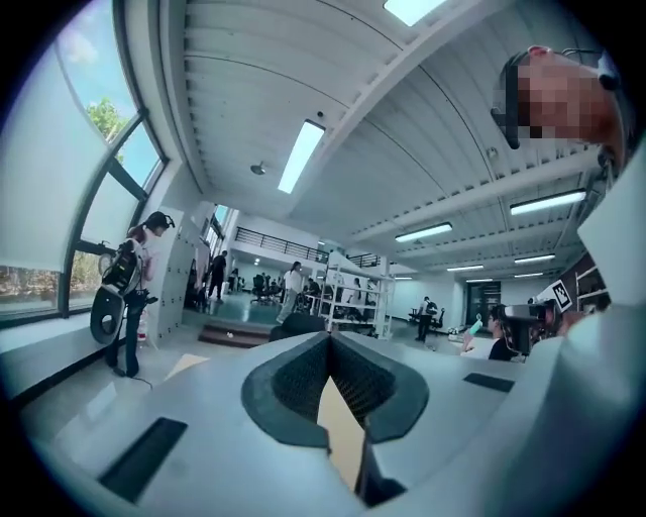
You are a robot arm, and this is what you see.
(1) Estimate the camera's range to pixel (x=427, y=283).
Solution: 519.8 cm or so.
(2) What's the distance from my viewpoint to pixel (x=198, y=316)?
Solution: The camera is 244.3 cm from pixel (x=198, y=316).
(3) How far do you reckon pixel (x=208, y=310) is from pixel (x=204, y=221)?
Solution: About 217.2 cm apart.
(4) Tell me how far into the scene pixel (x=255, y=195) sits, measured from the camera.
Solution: It's roughly 294.2 cm from the lens.
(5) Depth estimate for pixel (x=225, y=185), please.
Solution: I'd estimate 262.9 cm.
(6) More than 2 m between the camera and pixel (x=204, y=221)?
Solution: yep
